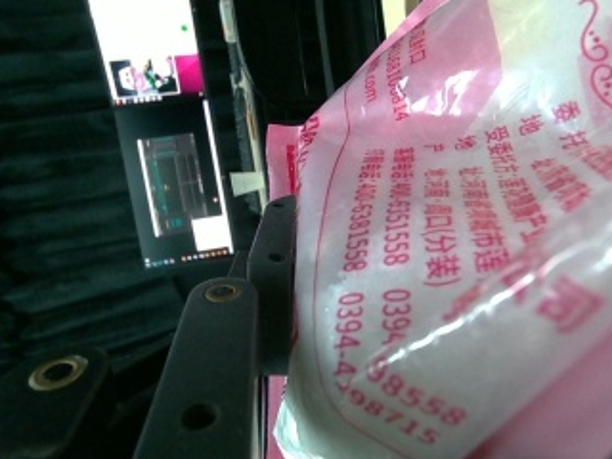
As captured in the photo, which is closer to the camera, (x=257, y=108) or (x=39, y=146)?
(x=257, y=108)

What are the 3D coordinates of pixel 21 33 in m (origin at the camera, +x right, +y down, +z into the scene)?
(-1.546, -1.071, 2.325)

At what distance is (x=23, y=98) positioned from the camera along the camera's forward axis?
7.780ft

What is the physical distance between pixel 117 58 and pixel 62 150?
2.052 ft

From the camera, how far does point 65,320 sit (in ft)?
8.46

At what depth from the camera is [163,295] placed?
2549 mm

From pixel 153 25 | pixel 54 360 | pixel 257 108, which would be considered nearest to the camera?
pixel 54 360

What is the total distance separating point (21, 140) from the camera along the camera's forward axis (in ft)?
7.89

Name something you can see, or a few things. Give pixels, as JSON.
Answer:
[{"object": "bag", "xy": [496, 238]}]

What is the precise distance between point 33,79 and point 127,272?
1.19 m

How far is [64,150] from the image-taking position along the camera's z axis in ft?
7.93

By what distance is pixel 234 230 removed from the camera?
2.20 m

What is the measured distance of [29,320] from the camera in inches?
101.38

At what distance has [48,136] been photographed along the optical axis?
7.893 ft

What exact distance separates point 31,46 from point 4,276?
52.17 inches

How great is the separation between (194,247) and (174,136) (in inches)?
24.26

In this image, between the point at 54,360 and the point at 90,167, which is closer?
the point at 54,360

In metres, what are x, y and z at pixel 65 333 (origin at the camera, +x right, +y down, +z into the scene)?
(-1.463, 0.638, 2.593)
